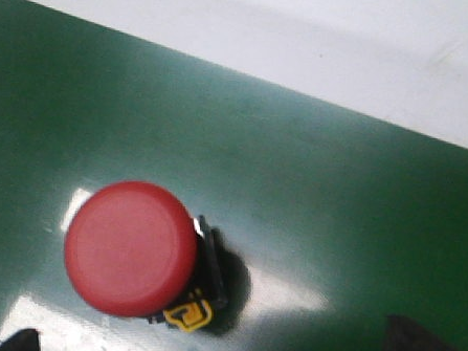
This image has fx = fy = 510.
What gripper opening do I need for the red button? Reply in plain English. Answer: About 1.4 inches across.
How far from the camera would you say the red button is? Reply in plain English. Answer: 5.5 inches, roughly.
